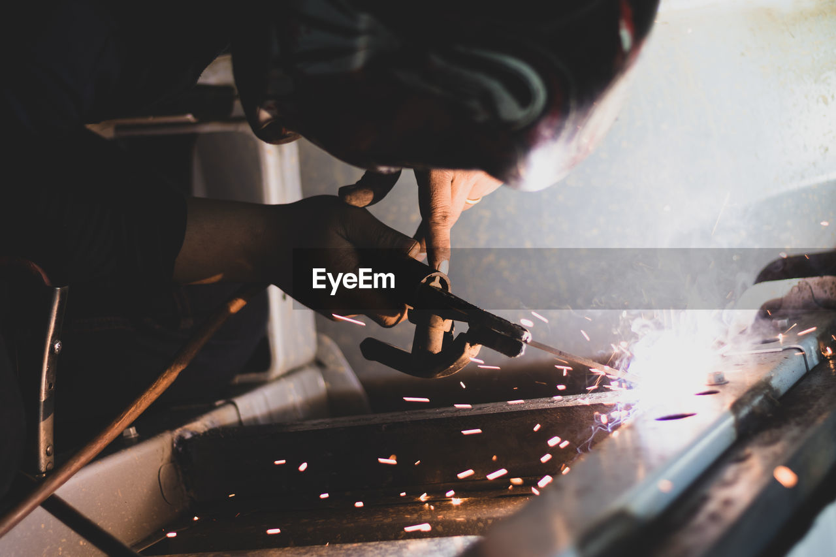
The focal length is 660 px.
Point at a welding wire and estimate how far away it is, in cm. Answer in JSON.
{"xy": [582, 360], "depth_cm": 53.5}
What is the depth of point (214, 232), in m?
0.537
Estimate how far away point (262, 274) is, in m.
0.556
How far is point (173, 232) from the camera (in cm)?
53.4
